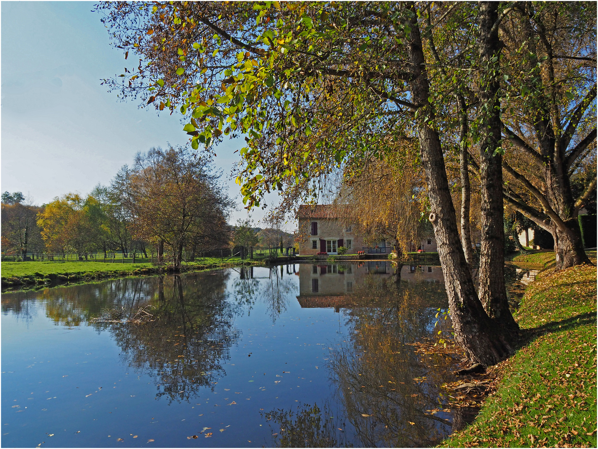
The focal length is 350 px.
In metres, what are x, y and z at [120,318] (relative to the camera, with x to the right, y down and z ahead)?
(-4.77, 2.51, 9.24)

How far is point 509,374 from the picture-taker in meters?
4.37

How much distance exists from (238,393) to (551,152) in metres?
11.7

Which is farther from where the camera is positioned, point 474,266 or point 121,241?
point 121,241

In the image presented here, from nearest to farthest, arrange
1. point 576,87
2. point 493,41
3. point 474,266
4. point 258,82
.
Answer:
point 258,82, point 493,41, point 576,87, point 474,266

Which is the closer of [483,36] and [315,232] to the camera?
[483,36]

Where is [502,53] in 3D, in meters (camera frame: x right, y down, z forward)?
(3.48, -2.92, 5.92)

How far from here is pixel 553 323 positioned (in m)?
5.51

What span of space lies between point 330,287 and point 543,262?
12.0 metres

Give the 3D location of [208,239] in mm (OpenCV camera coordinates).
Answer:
(-6687, 1097, 25688)

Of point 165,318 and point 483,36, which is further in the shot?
point 165,318

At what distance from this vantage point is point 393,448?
3.48m

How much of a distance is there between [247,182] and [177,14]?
2.99 meters

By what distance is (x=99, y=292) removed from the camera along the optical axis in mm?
13664

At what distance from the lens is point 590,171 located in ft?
46.8

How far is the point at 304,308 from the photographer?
1104 cm

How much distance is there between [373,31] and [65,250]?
3589 centimetres

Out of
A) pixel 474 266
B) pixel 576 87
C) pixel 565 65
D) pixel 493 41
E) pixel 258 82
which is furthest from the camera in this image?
pixel 474 266

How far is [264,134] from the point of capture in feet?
14.3

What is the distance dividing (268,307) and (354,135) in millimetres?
7058

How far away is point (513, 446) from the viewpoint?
9.50ft

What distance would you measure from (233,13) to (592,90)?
7871 millimetres

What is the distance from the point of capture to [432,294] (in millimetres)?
12156
